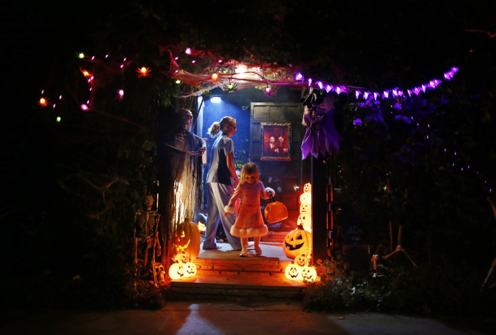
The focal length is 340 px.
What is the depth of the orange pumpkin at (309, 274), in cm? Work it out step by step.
Edge pixels: (300, 274), (317, 274)
Physical span: about 29.6 cm
Span in the image = 317 - 300 = 17 px
Distance from the camera = focal length * physical span / span in the image = 340 * 29.6 / 17 = 592.0 cm
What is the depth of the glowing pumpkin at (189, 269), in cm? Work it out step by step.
Edge pixels: (189, 261), (189, 277)
Physical span: about 28.3 cm
Span in the image = 277 - 261 = 16 px
Distance from the camera = focal length * physical span / span in the image = 340 * 28.3 / 16 = 601.4 cm
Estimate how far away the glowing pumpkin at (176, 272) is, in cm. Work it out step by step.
Edge pixels: (175, 262), (175, 280)
Physical span: about 31.2 cm
Span in the image = 280 - 262 = 18 px
Distance from the camera = focal length * physical span / span in the image = 340 * 31.2 / 18 = 589.3 cm
